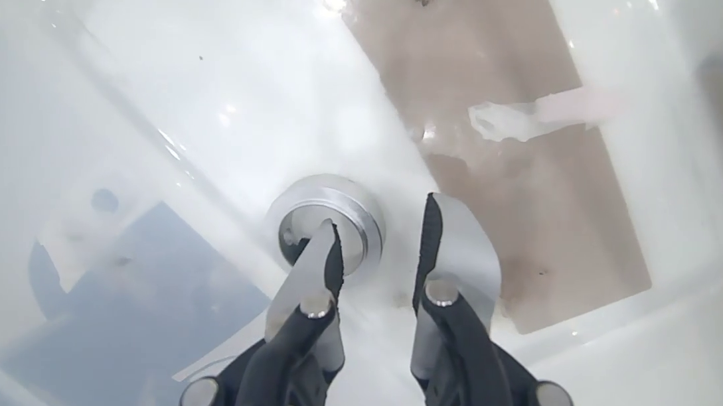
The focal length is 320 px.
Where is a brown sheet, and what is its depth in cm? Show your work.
Pixel: (449, 11)
Edges: (403, 119), (558, 27)
Size in the image = √((558 − 403)² + (119 − 27)²) = 180 px
True size ≈ 5.7 cm
Distance = focal length × true size / size in the image = 320 × 5.7 / 180 = 10.1 cm
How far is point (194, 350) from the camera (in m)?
0.192
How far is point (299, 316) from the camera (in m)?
0.084
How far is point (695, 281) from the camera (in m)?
0.134
